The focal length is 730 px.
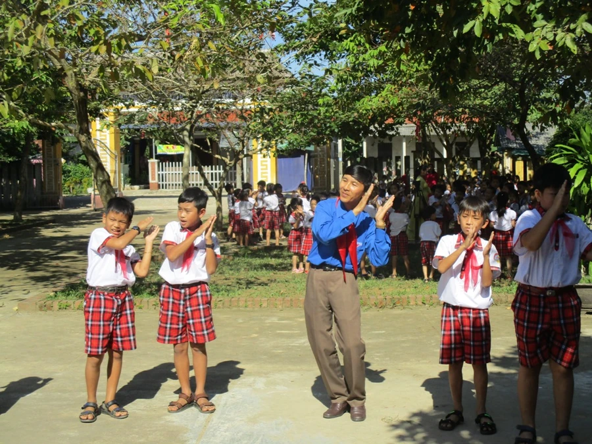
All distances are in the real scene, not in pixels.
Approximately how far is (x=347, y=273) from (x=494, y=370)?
2.05 meters

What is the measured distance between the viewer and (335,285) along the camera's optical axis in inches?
205

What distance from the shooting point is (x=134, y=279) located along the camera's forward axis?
5.47 meters

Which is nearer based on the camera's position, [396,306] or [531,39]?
[531,39]

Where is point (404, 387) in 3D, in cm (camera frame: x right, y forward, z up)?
(89, 598, -135)

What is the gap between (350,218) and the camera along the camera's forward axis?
5.03 m

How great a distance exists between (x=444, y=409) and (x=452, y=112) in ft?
37.6

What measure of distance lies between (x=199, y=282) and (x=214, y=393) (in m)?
1.02

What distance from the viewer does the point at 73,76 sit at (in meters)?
9.47

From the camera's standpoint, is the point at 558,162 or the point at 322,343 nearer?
the point at 322,343

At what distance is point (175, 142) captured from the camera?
15.8 m

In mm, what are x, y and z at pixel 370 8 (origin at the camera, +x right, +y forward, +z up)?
(664, 6574, 1917)

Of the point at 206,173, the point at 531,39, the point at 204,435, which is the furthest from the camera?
the point at 206,173

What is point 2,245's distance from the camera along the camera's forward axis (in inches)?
689

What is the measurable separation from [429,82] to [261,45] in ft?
16.5

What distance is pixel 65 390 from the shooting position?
19.7 feet

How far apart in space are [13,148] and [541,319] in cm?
2427

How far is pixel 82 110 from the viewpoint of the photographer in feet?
33.0

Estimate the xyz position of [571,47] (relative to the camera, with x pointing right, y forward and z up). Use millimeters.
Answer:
(2145, 5711, 1358)

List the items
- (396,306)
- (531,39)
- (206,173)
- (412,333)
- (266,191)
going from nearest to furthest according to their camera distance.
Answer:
(531,39), (412,333), (396,306), (266,191), (206,173)

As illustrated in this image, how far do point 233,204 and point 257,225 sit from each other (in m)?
0.92

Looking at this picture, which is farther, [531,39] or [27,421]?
[531,39]

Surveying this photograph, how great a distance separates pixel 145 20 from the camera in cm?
1063
